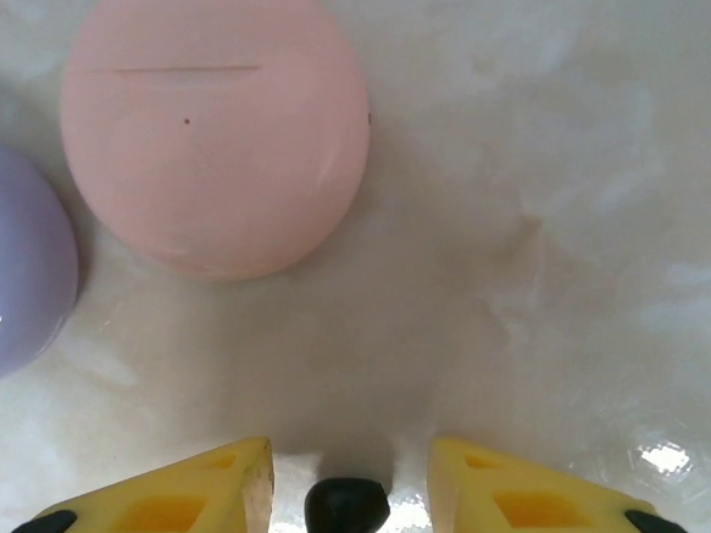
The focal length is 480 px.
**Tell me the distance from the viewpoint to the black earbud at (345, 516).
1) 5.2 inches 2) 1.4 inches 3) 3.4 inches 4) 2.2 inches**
3

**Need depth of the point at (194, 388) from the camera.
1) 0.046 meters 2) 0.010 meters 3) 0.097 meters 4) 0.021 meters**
3

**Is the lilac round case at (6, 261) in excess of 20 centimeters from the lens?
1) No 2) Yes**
1

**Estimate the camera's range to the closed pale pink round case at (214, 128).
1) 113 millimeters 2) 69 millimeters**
2

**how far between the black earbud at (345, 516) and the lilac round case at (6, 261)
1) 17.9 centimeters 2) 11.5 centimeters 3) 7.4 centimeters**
3

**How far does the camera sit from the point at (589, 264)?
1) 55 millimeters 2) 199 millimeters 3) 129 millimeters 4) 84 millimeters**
4

